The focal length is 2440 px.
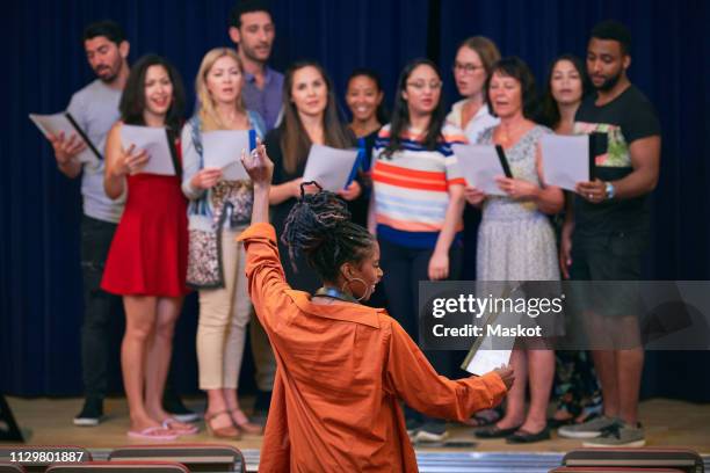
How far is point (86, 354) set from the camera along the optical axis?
1162 centimetres

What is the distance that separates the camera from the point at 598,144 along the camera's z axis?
10.6m

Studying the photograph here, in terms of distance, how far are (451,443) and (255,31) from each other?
2466 mm

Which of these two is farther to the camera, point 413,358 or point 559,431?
point 559,431

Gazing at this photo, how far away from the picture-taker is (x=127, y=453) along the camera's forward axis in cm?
741

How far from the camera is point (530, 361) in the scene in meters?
10.7

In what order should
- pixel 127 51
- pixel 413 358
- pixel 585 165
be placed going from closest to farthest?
pixel 413 358
pixel 585 165
pixel 127 51

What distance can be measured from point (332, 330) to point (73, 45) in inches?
287

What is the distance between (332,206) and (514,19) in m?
6.47

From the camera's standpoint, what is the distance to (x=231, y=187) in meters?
10.8

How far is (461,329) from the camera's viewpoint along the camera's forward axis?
7477 mm

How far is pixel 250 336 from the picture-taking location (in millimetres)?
12320

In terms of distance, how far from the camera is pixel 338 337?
19.8 ft

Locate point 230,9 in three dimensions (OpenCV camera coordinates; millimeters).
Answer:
(-663, -1206, 12977)

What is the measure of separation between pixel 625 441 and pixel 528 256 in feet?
2.95

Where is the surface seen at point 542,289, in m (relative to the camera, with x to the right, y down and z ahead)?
(0.60, 0.17, 7.86)

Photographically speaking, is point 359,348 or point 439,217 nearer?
point 359,348

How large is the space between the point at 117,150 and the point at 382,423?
491cm

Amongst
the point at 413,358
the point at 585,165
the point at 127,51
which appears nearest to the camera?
the point at 413,358

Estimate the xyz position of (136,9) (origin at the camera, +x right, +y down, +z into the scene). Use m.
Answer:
(-1.17, -1.22, 13.07)

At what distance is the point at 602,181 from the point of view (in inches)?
411

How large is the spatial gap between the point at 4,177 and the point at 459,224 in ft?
11.4
